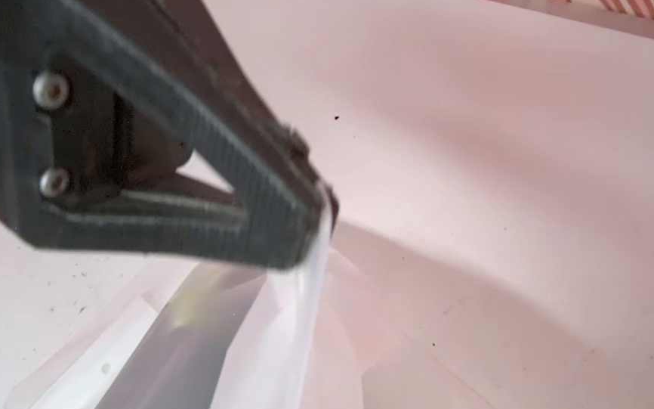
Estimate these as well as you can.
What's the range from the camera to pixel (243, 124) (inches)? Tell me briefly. Depth: 4.3 inches.
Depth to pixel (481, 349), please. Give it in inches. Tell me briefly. Roughly 11.2 inches from the viewpoint.
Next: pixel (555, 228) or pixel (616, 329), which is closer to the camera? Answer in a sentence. Pixel (616, 329) is in front.
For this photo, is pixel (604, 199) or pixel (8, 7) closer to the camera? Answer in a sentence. That's pixel (8, 7).
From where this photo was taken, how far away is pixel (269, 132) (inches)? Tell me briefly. Approximately 4.4 inches.
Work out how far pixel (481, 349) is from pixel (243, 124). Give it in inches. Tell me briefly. ~8.8 inches
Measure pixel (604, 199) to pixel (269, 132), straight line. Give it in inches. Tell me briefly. ~10.7 inches
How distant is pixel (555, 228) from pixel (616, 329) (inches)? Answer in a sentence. I get 2.6 inches.
